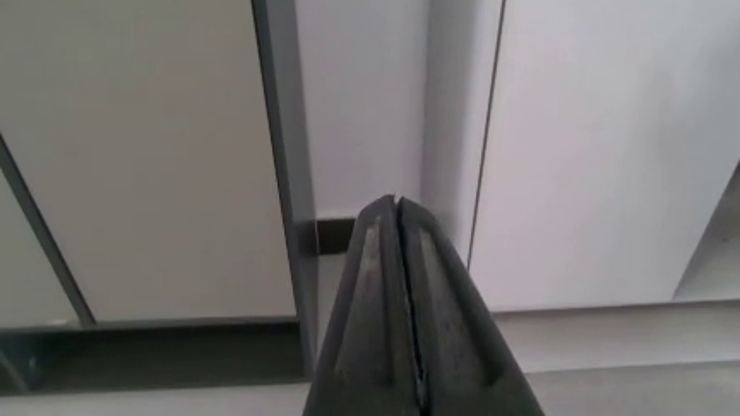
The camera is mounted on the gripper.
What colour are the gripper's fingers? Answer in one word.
Black
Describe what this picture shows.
A closed gripper points toward the lower part of some plain, flat-fronted cabinets standing near the floor.
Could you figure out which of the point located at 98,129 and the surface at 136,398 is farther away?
surface at 136,398
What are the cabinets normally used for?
Storing things
